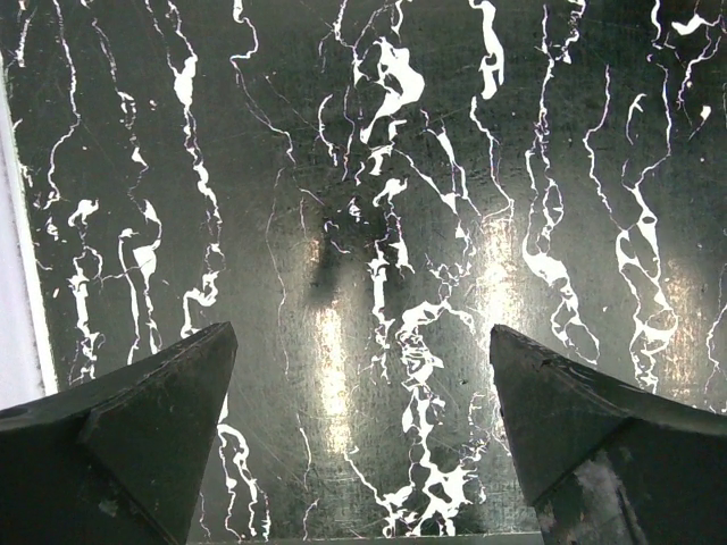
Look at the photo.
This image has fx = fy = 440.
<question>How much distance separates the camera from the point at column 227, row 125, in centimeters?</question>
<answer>26.2 cm</answer>
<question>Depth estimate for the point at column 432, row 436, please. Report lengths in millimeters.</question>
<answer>282 mm</answer>
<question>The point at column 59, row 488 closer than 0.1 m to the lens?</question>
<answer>yes</answer>
